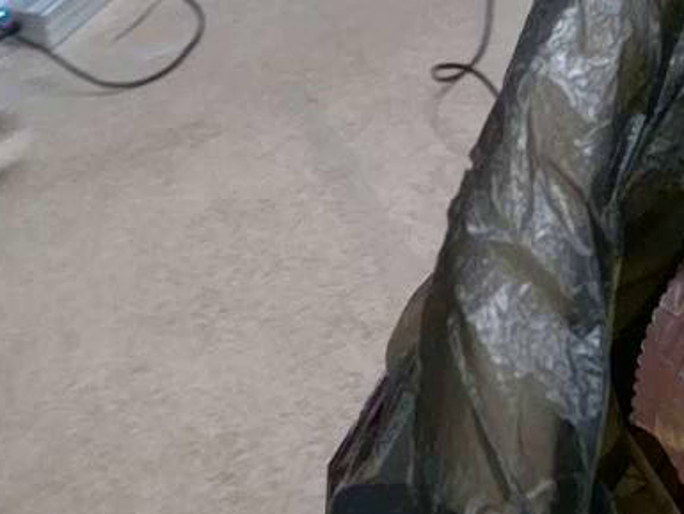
- what depth is point (34, 337) at
- About 95.0 cm.
- Length of the straight line joining point (34, 337) and point (459, 128)?
- About 57.8 cm.
- how far away is point (306, 402) from point (22, 159)
- About 58.1 cm.
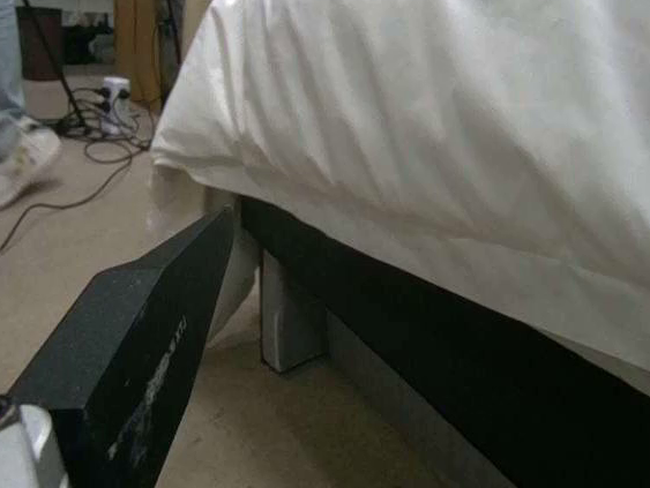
- what depth is point (9, 57) at
- About 191.4 cm.
- Length of the straight line joining point (337, 178) and point (432, 181)?
- About 15.4 cm.
- how far away is point (476, 113) from point (393, 287)
- About 27.3 cm.
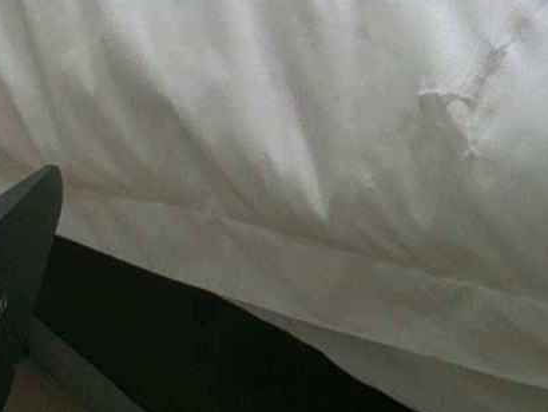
- what depth is point (258, 27) at
- About 30.6 cm.
- Length of the straight line joining point (420, 10) and point (71, 43)?
- About 25.5 cm.
- how far away is point (258, 27) from point (209, 78)
- About 3.5 cm.
